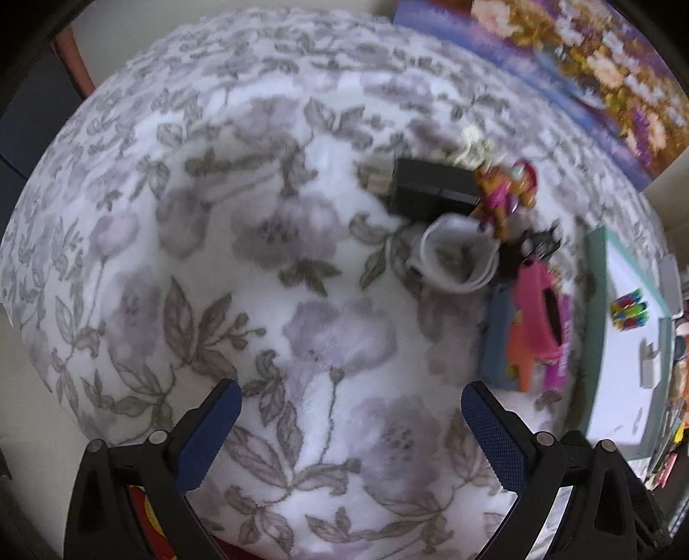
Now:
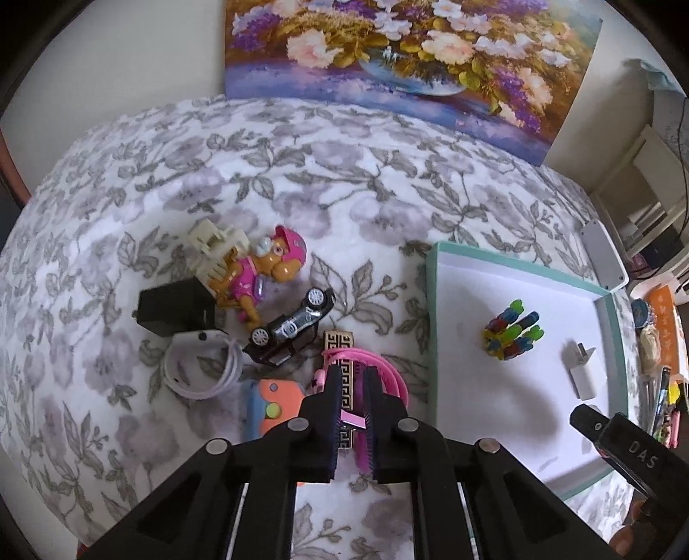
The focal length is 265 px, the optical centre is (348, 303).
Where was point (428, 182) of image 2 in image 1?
[581, 173]
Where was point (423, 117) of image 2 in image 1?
[569, 114]
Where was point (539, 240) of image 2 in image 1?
[637, 253]
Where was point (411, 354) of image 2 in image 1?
[579, 301]
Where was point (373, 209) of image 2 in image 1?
[557, 178]
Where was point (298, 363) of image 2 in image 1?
hidden
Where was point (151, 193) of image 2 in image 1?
[349, 73]
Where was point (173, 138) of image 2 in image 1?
[345, 37]
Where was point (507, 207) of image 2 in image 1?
[623, 217]
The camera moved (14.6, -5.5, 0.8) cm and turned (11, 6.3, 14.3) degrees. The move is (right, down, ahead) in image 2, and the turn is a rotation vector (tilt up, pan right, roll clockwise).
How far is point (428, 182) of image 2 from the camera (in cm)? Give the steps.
Match in image 1: (581, 173)
Lens distortion: too large to triangulate
Depth by eye ~ 27.5 cm
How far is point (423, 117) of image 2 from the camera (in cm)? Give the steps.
Match in image 1: (569, 114)
Lens distortion: too large to triangulate
Depth by eye ~ 34.1 cm
